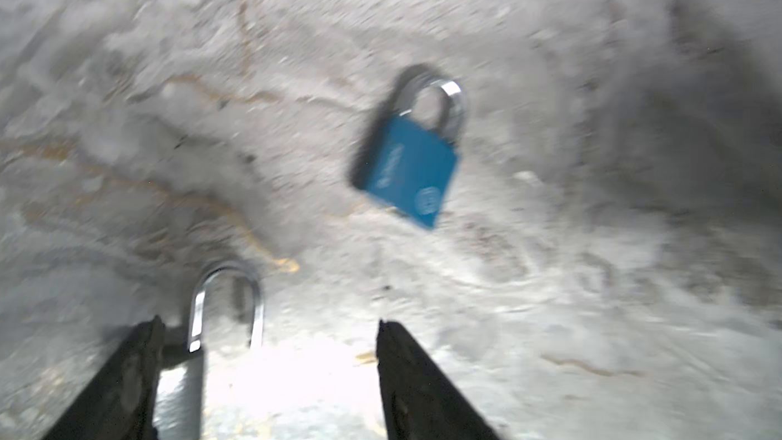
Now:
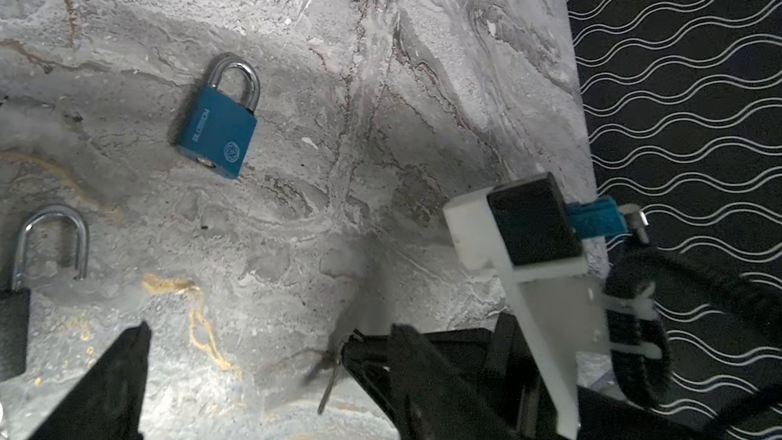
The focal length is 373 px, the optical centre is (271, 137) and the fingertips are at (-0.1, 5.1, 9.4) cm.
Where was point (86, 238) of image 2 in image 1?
[259, 294]
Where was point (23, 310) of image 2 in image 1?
[199, 370]
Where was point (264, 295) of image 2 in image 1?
[461, 378]
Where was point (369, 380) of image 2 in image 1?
out of view
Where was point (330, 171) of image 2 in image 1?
[559, 217]
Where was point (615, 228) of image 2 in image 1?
out of view
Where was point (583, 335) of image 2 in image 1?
out of view
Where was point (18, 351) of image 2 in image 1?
[196, 417]
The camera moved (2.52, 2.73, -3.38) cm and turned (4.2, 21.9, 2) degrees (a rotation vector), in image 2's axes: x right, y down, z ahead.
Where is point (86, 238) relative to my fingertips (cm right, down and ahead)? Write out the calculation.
Match in image 1: (259, 294)
Lens distortion: small
With the camera's turn undone = (259, 294) rotated by (-4.2, -21.9, -2) degrees = (111, 347)
Disparity in y = 347 - 238 = 109 px
Pixels from centre = 347 - 137 = 210 px
Depth = (focal length × move down - pixels from centre × move ahead) / disparity = (373 × 2.73 - 210 × (-3.38)) / 109 = (1018.29 - (-709.8)) / 109 = 1728.09 / 109 = 15.9 cm
Right of the camera ≈ -7.9 cm
Down from the camera ≈ 4.0 cm
Offset = (right, down, depth) - fingertips = (-7.9, 4.0, 15.9) - (-0.1, 5.1, 9.4) = (-7.8, -1.1, 6.5) cm
Would the fingertips close on that exact spot? no
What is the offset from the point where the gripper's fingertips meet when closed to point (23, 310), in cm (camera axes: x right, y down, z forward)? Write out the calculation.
Match in image 1: (199, 370)
Lens distortion: small
With the camera's turn undone = (199, 370) rotated by (-4.2, -21.9, -2) degrees = (32, 460)
Disparity in y = 460 - 310 = 150 px
Pixels from centre = 460 - 137 = 323 px
Depth = (focal length × move down - pixels from centre × move ahead) / disparity = (373 × 2.73 - 323 × (-3.38)) / 150 = (1018.29 - (-1091.74)) / 150 = 2110.03 / 150 = 14.1 cm
Right of the camera ≈ -9.4 cm
Down from the camera ≈ 6.1 cm
Offset = (right, down, depth) - fingertips = (-9.4, 6.1, 14.1) - (-0.1, 5.1, 9.4) = (-9.3, 1.0, 4.7) cm
Would the fingertips close on that exact spot? no
